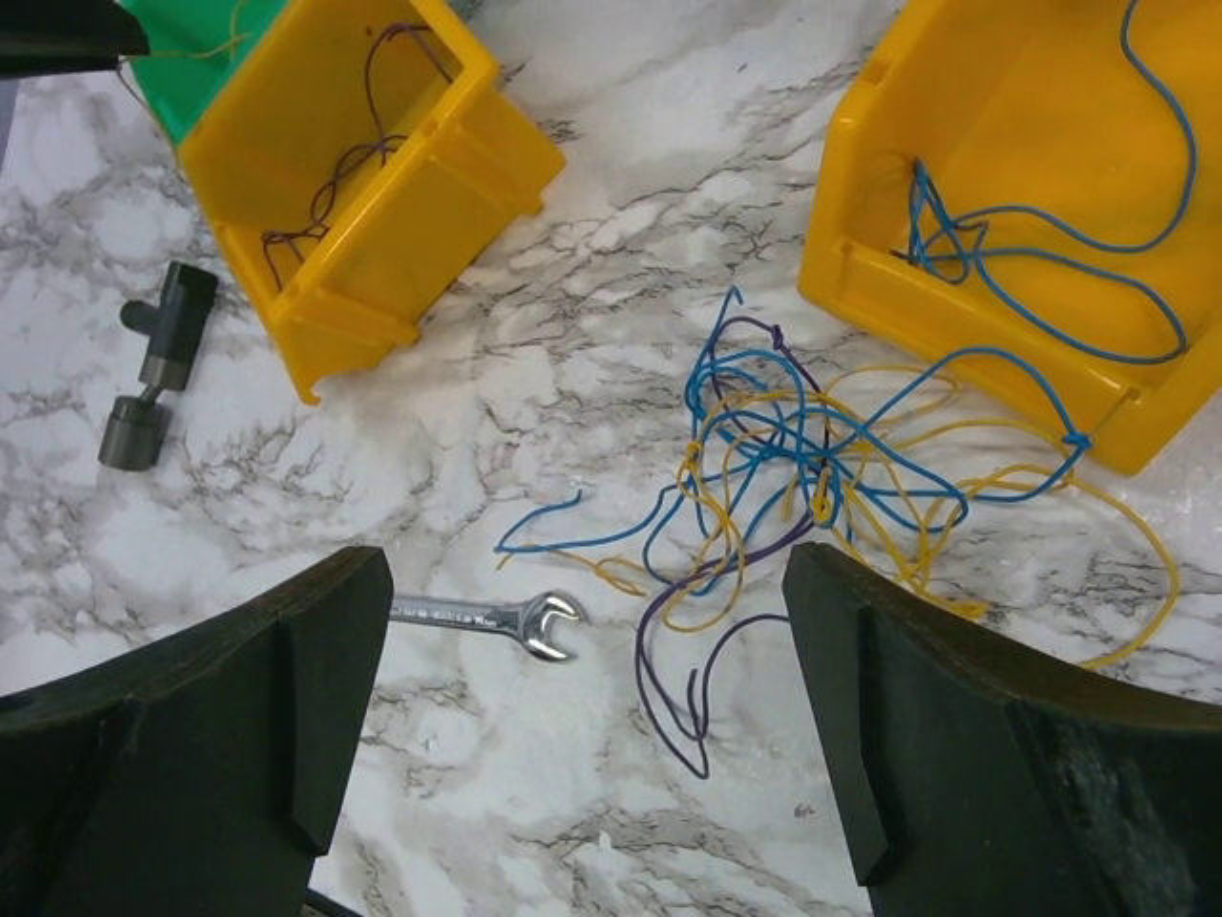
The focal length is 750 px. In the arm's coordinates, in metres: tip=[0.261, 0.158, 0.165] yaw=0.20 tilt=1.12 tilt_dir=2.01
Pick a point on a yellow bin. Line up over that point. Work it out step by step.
Yellow bin: at (417, 201)
Spot straight below the gripper: (781, 581)
Offset right in the picture ≈ -0.128 m
Offset up in the picture ≈ 0.159 m
Picture right, in the arm's axes = (cos(yaw), sin(yaw)) = (cos(0.20), sin(0.20)) = (0.980, 0.199)
Picture up, in the arm's axes = (-sin(yaw), cos(yaw)) = (-0.199, 0.980)
Move = offset right × picture right + offset up × picture up = -0.128 × (0.980, 0.199) + 0.159 × (-0.199, 0.980) = (-0.157, 0.130) m
Goal = tip + move = (0.261, 0.158) + (-0.157, 0.130) = (0.104, 0.288) m
Distance to move = √((-0.157)² + 0.130²) = 0.204 m
Lined up to begin with (within 0.02 m)? 0.204 ≥ 0.02, so no
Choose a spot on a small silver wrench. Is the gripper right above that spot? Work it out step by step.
Small silver wrench: at (527, 621)
Spot straight below the gripper: (781, 581)
Offset right in the picture ≈ -0.111 m
Offset up in the picture ≈ -0.014 m
Picture right, in the arm's axes = (cos(yaw), sin(yaw)) = (cos(0.20), sin(0.20)) = (0.980, 0.199)
Picture up, in the arm's axes = (-sin(yaw), cos(yaw)) = (-0.199, 0.980)
Move = offset right × picture right + offset up × picture up = -0.111 × (0.980, 0.199) + (-0.014) × (-0.199, 0.980) = (-0.106, -0.036) m
Goal = tip + move = (0.261, 0.158) + (-0.106, -0.036) = (0.155, 0.122) m
Distance to move = √((-0.106)² + (-0.036)²) = 0.112 m
Lined up (within 0.02 m)? 0.112 ≥ 0.02, so no
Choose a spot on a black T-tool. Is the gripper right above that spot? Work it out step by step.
Black T-tool: at (172, 325)
Spot straight below the gripper: (781, 581)
Offset right in the picture ≈ -0.348 m
Offset up in the picture ≈ 0.157 m
Picture right, in the arm's axes = (cos(yaw), sin(yaw)) = (cos(0.20), sin(0.20)) = (0.980, 0.199)
Picture up, in the arm's axes = (-sin(yaw), cos(yaw)) = (-0.199, 0.980)
Move = offset right × picture right + offset up × picture up = -0.348 × (0.980, 0.199) + 0.157 × (-0.199, 0.980) = (-0.372, 0.085) m
Goal = tip + move = (0.261, 0.158) + (-0.372, 0.085) = (-0.111, 0.243) m
Distance to move = √((-0.372)² + 0.085²) = 0.382 m
Lined up (within 0.02 m)? 0.382 ≥ 0.02, so no
